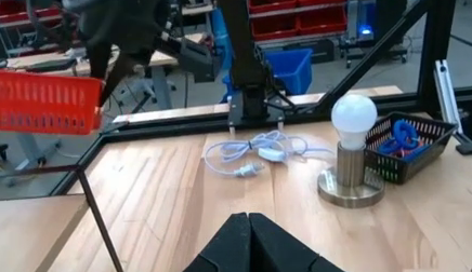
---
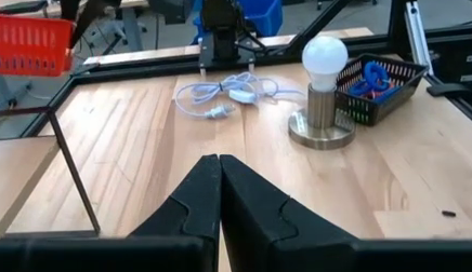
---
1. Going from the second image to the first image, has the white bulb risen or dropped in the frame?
dropped
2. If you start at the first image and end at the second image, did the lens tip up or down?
down
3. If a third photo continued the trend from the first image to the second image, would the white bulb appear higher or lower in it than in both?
higher
